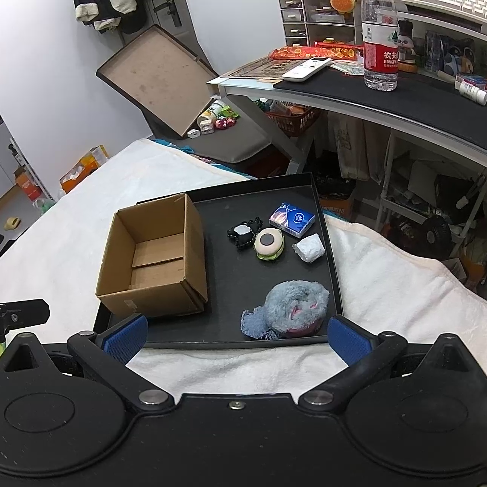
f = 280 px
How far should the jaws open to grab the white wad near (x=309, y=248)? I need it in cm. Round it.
4
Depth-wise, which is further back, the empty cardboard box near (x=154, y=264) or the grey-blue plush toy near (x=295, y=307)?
empty cardboard box
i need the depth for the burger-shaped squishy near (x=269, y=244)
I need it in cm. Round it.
48
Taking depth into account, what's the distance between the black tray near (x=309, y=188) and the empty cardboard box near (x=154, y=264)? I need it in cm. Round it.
35
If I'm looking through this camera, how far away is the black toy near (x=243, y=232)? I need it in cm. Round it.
52
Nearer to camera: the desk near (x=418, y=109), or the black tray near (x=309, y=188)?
desk
